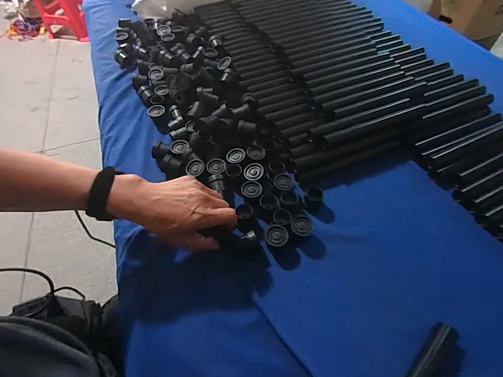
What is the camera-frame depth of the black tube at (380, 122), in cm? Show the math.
Edge pixels: (325, 142), (425, 108)
True size parallel to the image plane ≈ 20.0 cm
Size in pixels = √((425 - 325)² + (142 - 108)²) = 106 px
Focal length ≈ 270 px
Depth = focal length × true size / size in pixels = 270 × 20.0 / 106 = 50.9 cm
